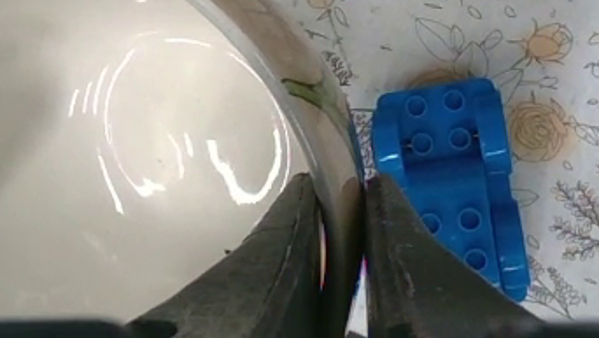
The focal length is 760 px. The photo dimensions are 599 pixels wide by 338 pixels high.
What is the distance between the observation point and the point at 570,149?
0.324 metres

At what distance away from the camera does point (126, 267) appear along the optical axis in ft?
0.643

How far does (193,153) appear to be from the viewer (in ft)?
0.624

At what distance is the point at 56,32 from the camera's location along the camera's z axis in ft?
0.571

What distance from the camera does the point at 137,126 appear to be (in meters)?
0.191

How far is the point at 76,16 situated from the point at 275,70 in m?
0.073

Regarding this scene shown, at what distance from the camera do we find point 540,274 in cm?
33.1

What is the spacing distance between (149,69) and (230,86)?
0.068ft

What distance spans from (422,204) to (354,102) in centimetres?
6.5

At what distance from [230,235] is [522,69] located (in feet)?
0.621

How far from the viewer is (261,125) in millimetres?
179

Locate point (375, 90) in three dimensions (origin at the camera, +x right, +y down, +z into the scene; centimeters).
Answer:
(3.5, -3.7, 34.5)

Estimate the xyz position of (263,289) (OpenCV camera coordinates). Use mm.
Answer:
(-4, 14, 90)

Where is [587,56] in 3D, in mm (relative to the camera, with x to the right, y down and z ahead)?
(126, -49, 320)

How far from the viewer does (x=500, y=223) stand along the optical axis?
1.010 ft

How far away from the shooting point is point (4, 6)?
16.1cm

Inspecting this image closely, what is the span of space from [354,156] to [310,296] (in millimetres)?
33

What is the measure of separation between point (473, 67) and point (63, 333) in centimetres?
31.5

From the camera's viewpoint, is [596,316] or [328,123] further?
[596,316]
